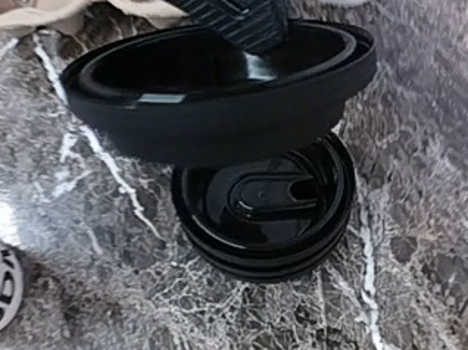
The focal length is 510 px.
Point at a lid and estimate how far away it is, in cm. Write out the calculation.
Pixel: (264, 219)
Opposite edges: (187, 234), (353, 195)
Size in the image = sqrt((353 - 187)^2 + (234 - 195)^2) = 171 px
Real size: about 8.2 cm
Depth = focal length * real size / size in the image = 510 * 8.2 / 171 = 24.5 cm
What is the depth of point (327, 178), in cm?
25.0
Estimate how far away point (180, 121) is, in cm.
10.6
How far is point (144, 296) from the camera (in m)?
0.260
